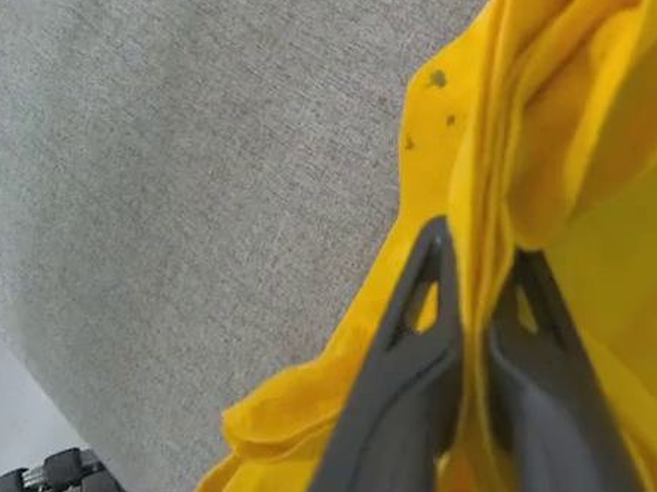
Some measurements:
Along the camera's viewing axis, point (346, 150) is 8 inches out.
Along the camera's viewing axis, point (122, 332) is 10 inches out.
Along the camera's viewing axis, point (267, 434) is 7 inches out.
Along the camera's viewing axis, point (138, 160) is 10 inches out.
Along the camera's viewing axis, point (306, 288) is 8 inches out.
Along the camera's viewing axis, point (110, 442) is 10 inches out.
